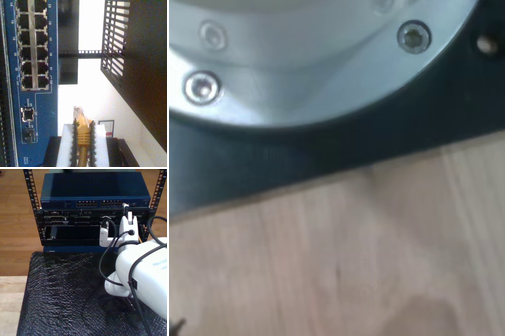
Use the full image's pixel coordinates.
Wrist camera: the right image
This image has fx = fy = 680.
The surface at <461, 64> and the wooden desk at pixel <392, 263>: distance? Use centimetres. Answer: ~5.5cm
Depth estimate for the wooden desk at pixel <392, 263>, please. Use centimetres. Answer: Roughly 18.0cm.
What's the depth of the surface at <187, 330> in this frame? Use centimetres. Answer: Its depth is about 17.9cm.
